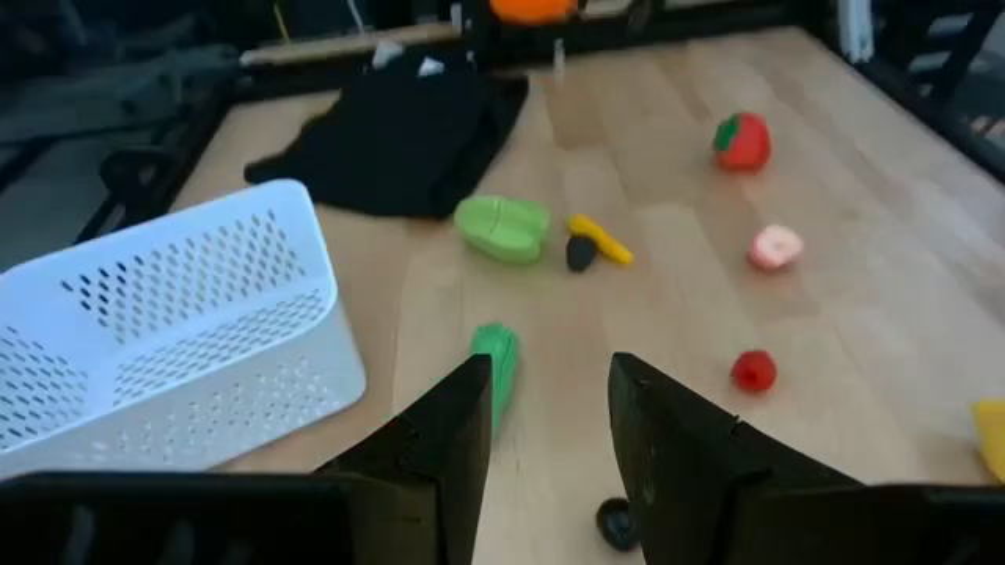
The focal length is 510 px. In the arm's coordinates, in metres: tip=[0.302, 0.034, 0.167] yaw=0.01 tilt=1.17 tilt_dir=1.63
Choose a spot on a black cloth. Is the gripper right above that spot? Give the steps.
Black cloth: pixel (388, 157)
Where the gripper would land: below the image
Gap right in the image: about -0.138 m
Gap up in the image: about 0.365 m
Image right, in the arm's axes = (cos(yaw), sin(yaw)) = (cos(0.01), sin(0.01)) = (1.000, 0.010)
Image up, in the arm's axes = (-sin(yaw), cos(yaw)) = (-0.010, 1.000)
Move = gap right * image right + gap up * image up = -0.138 * (1.000, 0.010) + 0.365 * (-0.010, 1.000) = (-0.142, 0.364) m
Goal = tip + move = (0.302, 0.034) + (-0.142, 0.364) = (0.160, 0.398) m
Distance to move = sqrt((-0.142)^2 + 0.364^2) = 0.391 m
Lined up (within 0.02 m)? 0.391 >= 0.02, so no
